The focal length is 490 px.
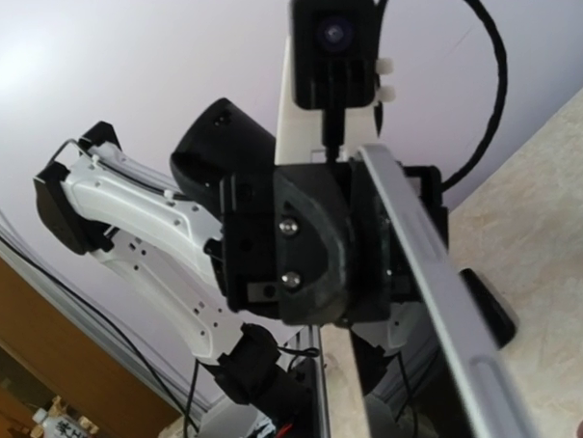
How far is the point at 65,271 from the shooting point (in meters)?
0.800

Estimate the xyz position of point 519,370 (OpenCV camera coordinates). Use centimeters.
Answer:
(20.0, 13.3, 39.8)

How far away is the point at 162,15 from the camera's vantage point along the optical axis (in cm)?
68.8

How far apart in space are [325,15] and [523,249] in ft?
1.428

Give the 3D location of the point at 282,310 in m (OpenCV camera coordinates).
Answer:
(-0.004, 0.037, 0.200)

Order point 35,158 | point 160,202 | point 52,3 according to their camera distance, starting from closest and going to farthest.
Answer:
point 160,202, point 52,3, point 35,158

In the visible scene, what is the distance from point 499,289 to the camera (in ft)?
1.667

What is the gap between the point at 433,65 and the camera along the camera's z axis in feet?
2.381

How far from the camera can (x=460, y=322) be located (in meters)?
0.072

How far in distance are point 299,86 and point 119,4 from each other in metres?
0.608

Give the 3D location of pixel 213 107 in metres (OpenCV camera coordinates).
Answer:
(-0.045, -0.065, 0.281)

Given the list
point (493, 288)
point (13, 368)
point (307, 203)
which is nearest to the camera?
point (307, 203)

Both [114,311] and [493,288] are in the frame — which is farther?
[114,311]

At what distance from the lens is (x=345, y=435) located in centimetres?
52.3

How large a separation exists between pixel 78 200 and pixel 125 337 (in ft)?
1.513

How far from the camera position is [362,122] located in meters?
0.221

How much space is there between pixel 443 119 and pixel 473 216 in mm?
171

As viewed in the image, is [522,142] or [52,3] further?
[522,142]

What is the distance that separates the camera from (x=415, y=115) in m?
0.747

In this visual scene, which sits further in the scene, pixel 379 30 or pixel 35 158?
pixel 35 158

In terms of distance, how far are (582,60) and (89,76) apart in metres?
0.793

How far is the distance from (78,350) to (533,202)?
144.6 centimetres

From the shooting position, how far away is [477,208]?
681mm
